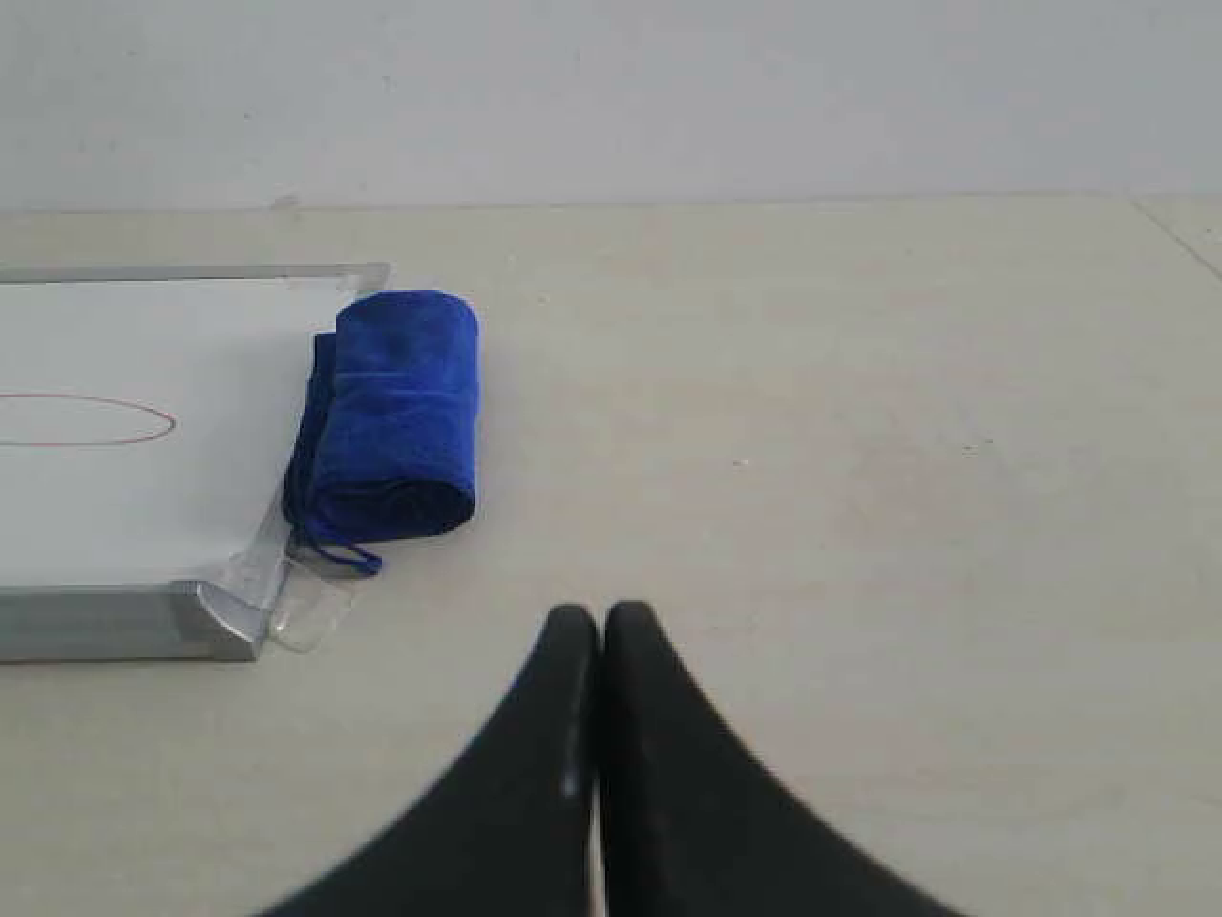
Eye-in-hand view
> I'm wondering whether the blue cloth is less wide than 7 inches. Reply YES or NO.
YES.
